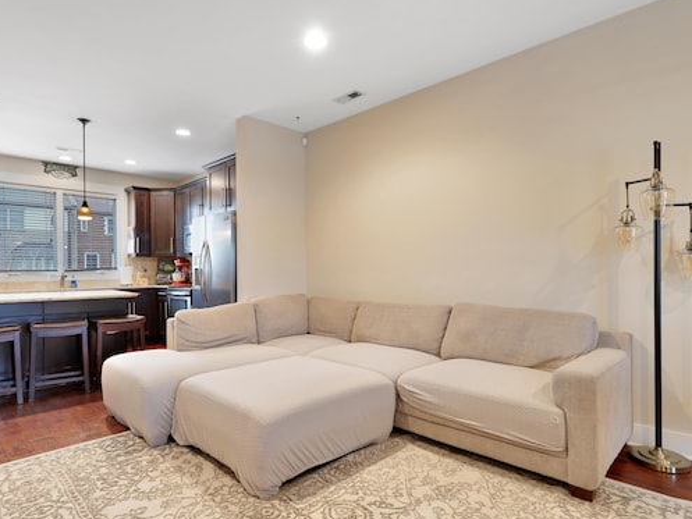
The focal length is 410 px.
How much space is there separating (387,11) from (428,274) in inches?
82.8

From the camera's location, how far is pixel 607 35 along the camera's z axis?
9.29 ft

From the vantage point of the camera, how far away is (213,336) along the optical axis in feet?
11.1

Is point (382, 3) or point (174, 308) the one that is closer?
point (382, 3)

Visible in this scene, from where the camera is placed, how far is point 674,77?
2.61 m

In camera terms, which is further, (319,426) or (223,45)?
(223,45)

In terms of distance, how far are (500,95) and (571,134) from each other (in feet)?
2.12

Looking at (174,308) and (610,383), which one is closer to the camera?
(610,383)

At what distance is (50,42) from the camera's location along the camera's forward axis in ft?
9.03

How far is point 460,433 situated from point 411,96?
2.91 m

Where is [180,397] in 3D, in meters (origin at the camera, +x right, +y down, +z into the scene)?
(-1.07, 0.89, 2.56)

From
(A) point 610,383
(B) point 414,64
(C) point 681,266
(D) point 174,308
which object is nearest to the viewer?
(A) point 610,383

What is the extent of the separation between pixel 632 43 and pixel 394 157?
74.7 inches

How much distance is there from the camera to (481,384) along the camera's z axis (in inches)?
96.4

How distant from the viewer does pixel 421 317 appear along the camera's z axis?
347 cm

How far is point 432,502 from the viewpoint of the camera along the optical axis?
2.00 m

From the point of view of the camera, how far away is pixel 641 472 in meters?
2.37

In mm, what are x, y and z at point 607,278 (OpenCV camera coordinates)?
(1746, 134, 2836)

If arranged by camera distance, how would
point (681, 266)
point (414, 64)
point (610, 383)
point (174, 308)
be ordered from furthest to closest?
point (174, 308) > point (414, 64) > point (681, 266) > point (610, 383)

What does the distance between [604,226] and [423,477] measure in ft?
6.61

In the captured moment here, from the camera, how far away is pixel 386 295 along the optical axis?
409 centimetres

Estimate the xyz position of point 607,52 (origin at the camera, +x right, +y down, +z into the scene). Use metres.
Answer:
(1.72, -1.37, 2.84)

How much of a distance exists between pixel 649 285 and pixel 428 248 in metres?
1.61
